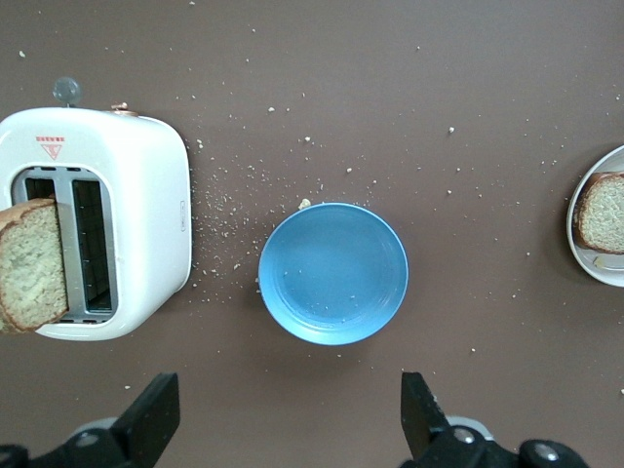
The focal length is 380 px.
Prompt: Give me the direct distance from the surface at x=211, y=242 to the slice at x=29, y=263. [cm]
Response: ~21.9 cm

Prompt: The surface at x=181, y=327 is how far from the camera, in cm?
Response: ~54.0 cm

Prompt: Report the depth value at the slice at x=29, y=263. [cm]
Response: ~31.9 cm

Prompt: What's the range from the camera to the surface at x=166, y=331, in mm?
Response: ~542 mm

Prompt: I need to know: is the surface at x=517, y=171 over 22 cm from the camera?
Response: yes

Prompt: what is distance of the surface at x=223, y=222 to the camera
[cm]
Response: ~50.6 cm

